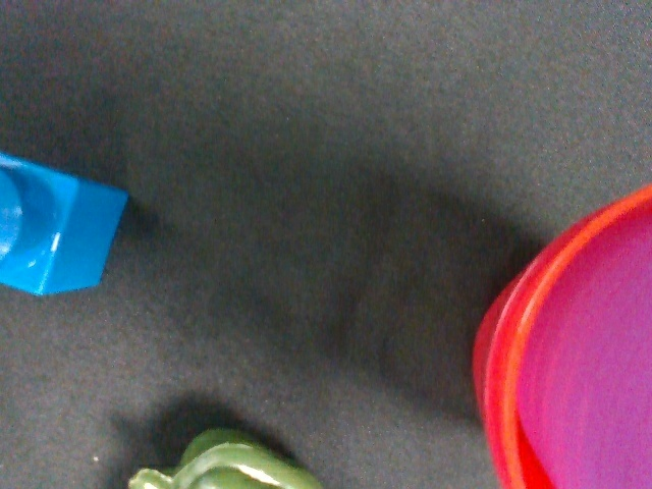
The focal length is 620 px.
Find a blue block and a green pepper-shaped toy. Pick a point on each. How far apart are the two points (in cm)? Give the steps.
Blue block: at (59, 218), depth ≈ 15.8 cm
Green pepper-shaped toy: at (222, 458), depth ≈ 15.9 cm
Difference in the image plane ≈ 7.4 cm
Depth difference = 15.9 − 15.8 = 0.1 cm
Distance = √(difference in the image plane² + depth difference²) = √(7.4² + 0.1²) = 7.4 cm
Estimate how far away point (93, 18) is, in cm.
19.4
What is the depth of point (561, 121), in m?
0.191
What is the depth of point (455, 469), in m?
0.191
